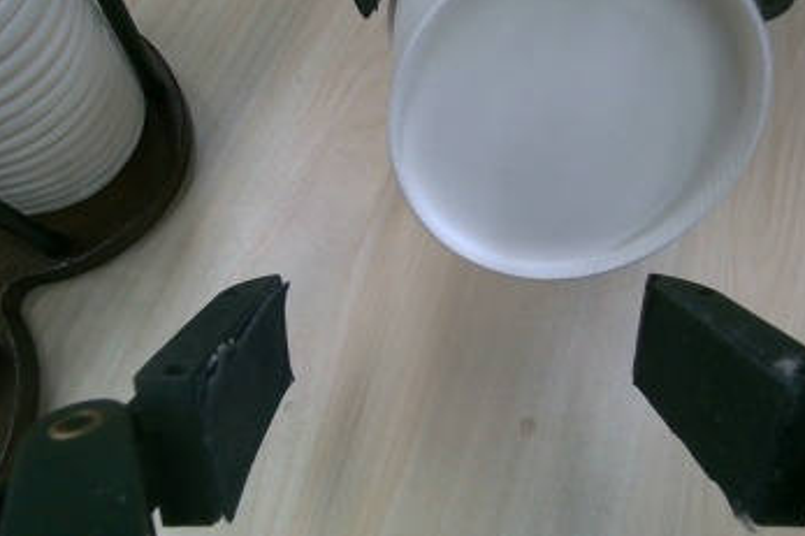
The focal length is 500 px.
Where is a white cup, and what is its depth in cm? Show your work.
Location: (578, 105)
Endpoints: (390, 136), (757, 136)
Size in pixels = 757 - 390 = 367 px
Actual size ~ 5.4 cm
Depth = focal length * actual size / size in pixels = 500 * 5.4 / 367 = 7.4 cm
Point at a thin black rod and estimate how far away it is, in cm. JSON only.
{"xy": [8, 219], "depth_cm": 13.4}
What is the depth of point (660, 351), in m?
0.090
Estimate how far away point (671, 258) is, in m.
0.207
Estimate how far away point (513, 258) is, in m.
0.089
